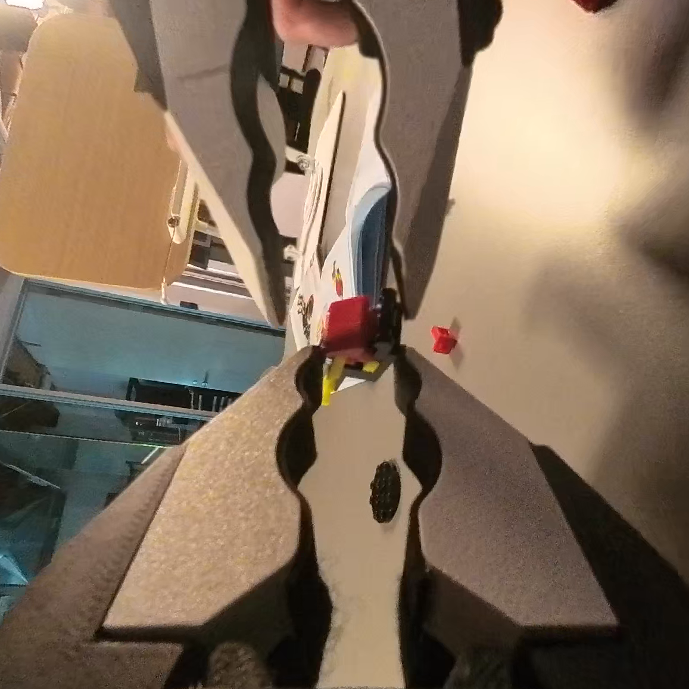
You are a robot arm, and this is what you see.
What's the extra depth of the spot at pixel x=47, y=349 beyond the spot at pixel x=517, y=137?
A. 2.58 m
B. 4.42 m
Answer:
B. 4.42 m
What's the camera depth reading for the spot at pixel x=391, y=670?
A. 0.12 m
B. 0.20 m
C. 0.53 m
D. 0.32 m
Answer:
B. 0.20 m
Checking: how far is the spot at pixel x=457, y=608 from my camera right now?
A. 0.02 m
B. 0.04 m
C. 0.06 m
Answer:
C. 0.06 m
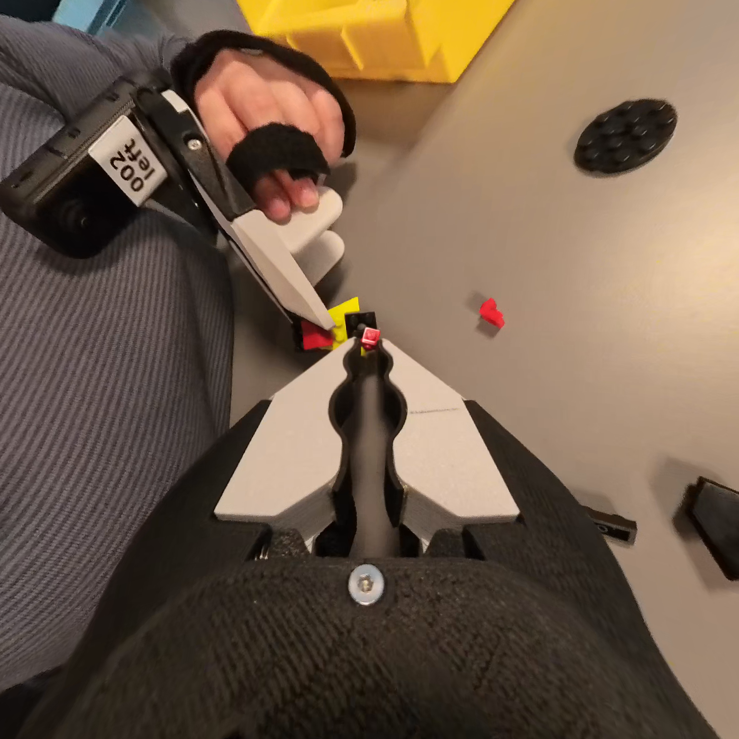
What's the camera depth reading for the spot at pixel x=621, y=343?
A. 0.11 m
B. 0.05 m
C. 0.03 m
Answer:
A. 0.11 m
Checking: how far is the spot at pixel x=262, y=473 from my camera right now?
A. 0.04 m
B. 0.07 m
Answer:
B. 0.07 m
